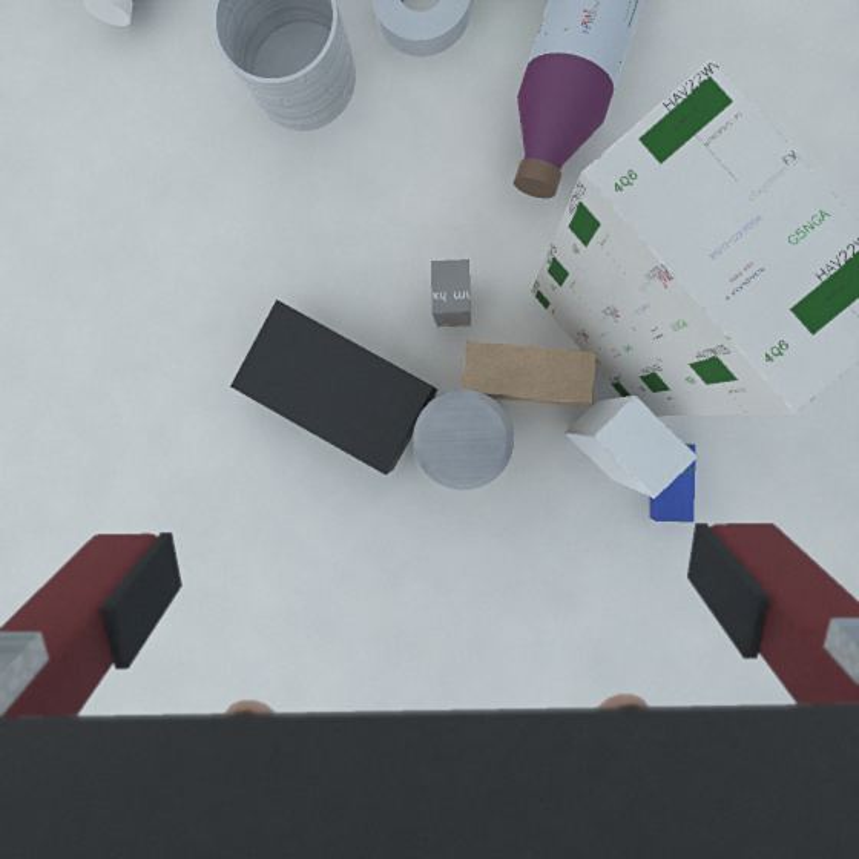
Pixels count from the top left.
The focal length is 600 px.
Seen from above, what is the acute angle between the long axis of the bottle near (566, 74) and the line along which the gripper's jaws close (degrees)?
71
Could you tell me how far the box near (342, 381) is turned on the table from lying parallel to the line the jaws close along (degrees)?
30
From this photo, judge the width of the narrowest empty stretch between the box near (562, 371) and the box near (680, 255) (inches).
0.2
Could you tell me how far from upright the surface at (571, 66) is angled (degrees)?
88
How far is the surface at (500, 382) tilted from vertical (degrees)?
90
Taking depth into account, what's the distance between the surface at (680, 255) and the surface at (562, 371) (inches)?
6.3
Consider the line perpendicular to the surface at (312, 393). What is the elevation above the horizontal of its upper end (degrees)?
90
